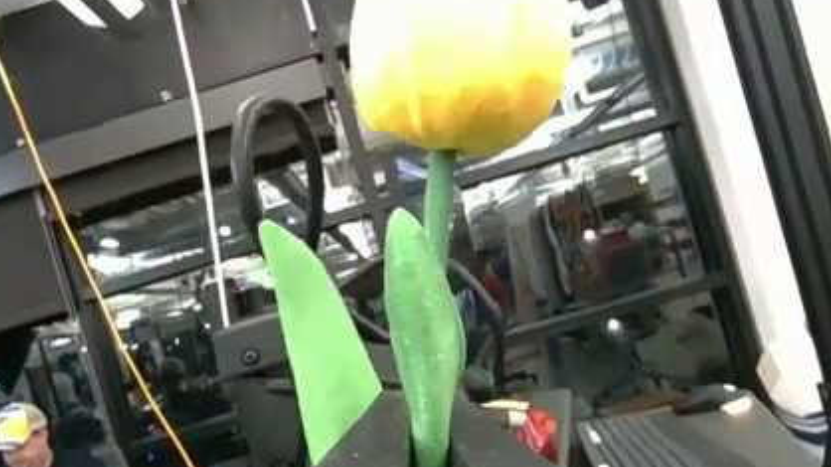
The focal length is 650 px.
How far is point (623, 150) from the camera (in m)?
3.370
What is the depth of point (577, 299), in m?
3.403
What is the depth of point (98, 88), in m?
2.995
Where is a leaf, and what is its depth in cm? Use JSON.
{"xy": [317, 338], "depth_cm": 11.2}
